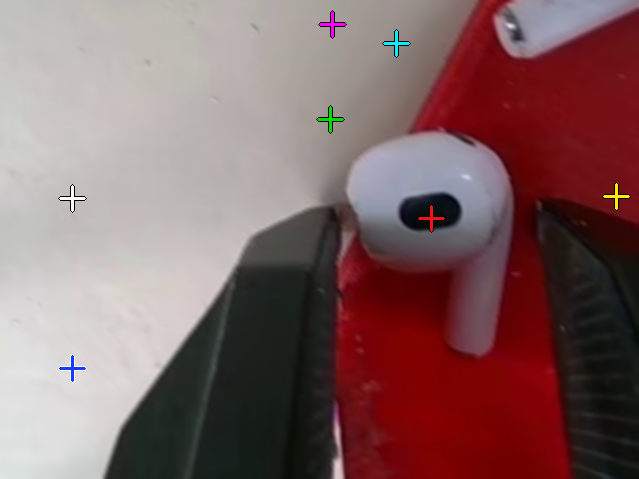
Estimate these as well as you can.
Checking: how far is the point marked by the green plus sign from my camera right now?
0.104m
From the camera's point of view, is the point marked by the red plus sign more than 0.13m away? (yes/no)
No
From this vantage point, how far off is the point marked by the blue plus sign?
0.119m
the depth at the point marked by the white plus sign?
0.108m
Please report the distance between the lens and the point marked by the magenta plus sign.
0.098m
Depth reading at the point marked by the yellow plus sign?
0.097m
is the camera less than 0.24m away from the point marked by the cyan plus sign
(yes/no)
Yes
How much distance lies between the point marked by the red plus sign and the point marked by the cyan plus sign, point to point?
0.024m
